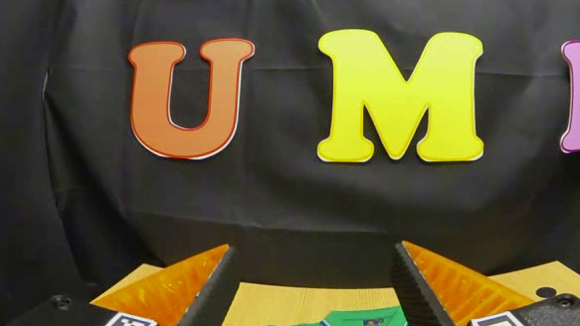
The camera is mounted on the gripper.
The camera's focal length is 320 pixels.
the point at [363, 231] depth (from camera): 24 inches.
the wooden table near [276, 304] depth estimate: 24 inches.
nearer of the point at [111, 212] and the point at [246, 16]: The point at [246, 16].
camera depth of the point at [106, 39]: 24 inches.
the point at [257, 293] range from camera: 25 inches.
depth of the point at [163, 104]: 25 inches.
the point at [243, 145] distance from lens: 24 inches.
